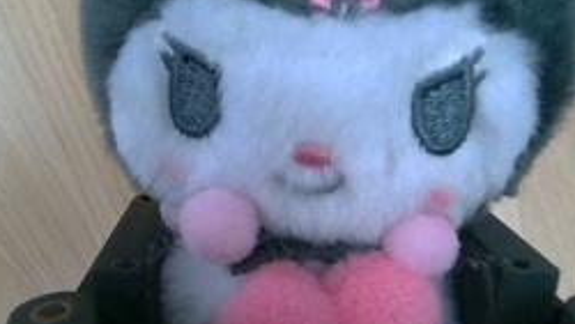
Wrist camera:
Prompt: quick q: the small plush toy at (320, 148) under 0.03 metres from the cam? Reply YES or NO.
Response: NO

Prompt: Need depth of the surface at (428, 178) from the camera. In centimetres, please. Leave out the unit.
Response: 7.3

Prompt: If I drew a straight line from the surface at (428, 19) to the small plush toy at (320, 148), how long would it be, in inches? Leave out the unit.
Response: 0.8

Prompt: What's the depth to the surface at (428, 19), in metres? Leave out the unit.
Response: 0.066

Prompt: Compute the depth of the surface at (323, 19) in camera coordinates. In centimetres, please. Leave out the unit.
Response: 6.6

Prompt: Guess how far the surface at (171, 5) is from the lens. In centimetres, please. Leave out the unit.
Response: 6.6

